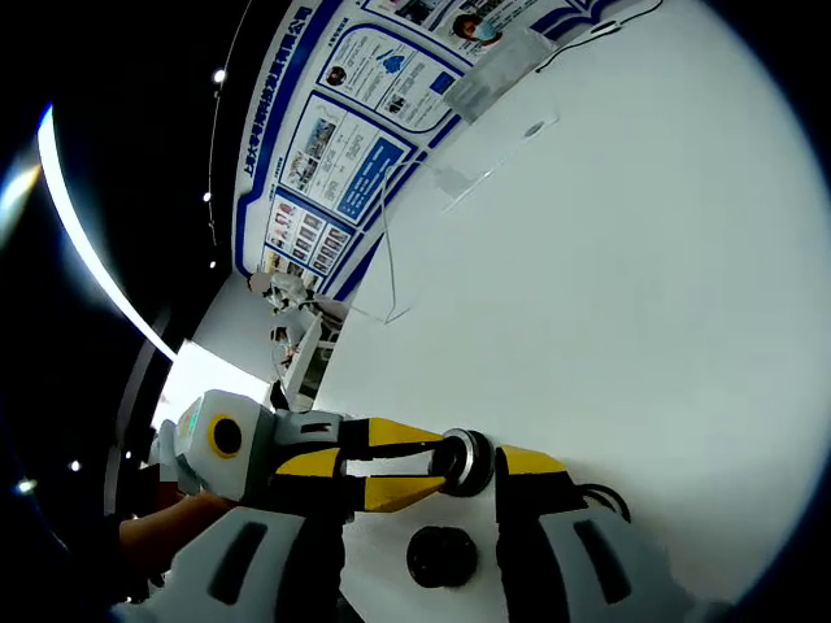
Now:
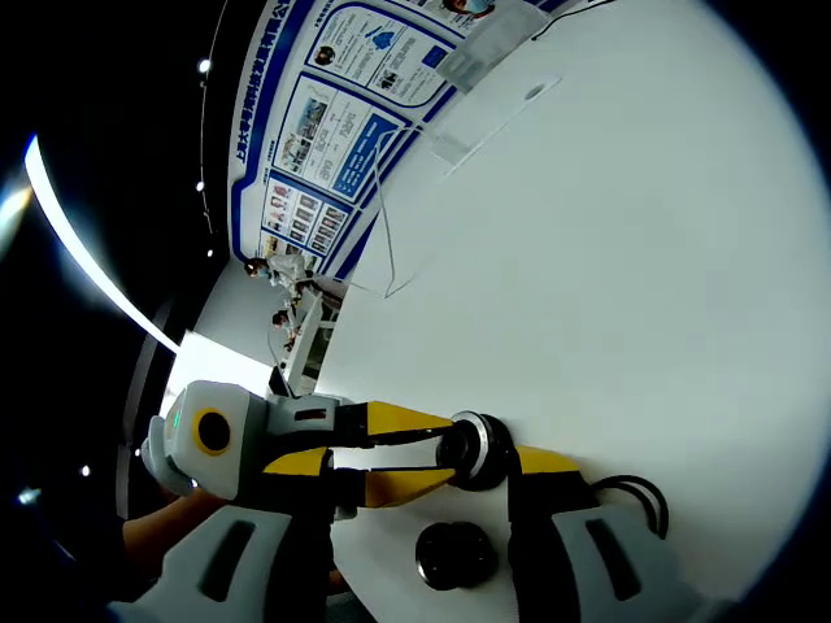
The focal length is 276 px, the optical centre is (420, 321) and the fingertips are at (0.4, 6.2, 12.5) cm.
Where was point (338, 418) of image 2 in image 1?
[341, 431]
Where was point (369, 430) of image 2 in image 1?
[370, 442]
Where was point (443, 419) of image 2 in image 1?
[435, 435]
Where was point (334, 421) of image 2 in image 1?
[338, 433]
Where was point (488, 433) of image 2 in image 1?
[474, 447]
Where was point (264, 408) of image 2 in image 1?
[272, 420]
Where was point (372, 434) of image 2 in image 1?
[372, 445]
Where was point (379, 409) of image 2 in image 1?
[380, 424]
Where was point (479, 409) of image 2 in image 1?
[467, 426]
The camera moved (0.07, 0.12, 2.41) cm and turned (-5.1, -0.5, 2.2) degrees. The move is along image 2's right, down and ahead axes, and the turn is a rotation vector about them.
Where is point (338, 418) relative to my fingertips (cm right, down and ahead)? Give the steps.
In image 1: (341, 431)
Lens distortion: too large to triangulate
Depth by eye ≈ 15.1 cm
Right of the camera ≈ -4.9 cm
Down from the camera ≈ 5.7 cm
Offset = (right, down, depth) - fingertips = (-4.9, 5.7, 15.1) - (0.4, 6.2, 12.5) = (-5.3, -0.5, 2.6) cm
Is that point where the fingertips would close? no
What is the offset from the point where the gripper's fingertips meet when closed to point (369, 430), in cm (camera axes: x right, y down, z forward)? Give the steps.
In image 1: (370, 442)
Lens distortion: too large to triangulate
Depth by eye ≈ 14.0 cm
Right of the camera ≈ -2.8 cm
Down from the camera ≈ 5.9 cm
Offset = (right, down, depth) - fingertips = (-2.8, 5.9, 14.0) - (0.4, 6.2, 12.5) = (-3.2, -0.3, 1.5) cm
Is that point where the fingertips would close? maybe
